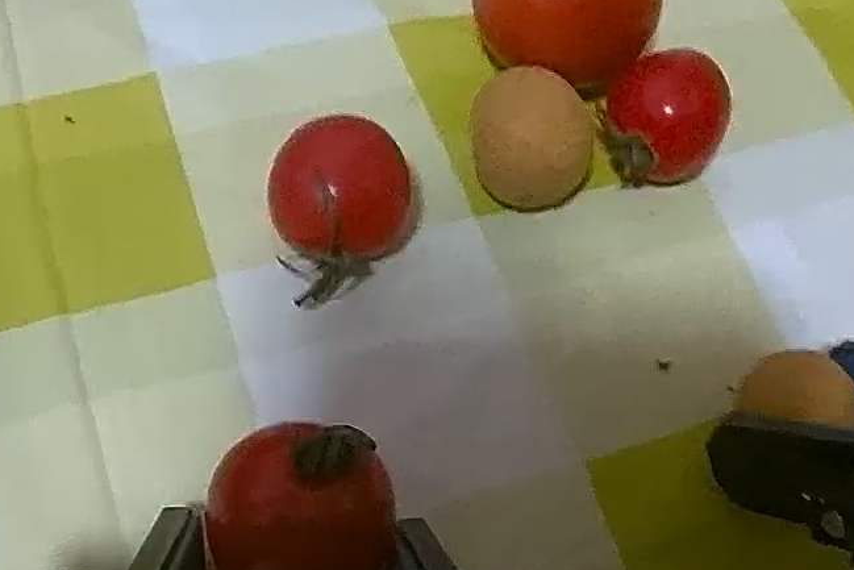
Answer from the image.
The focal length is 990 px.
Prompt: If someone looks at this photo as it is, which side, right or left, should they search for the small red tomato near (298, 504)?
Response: Left.

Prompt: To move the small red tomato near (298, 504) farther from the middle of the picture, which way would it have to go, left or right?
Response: Left.

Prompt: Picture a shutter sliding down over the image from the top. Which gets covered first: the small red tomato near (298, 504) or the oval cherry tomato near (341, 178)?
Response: The oval cherry tomato.

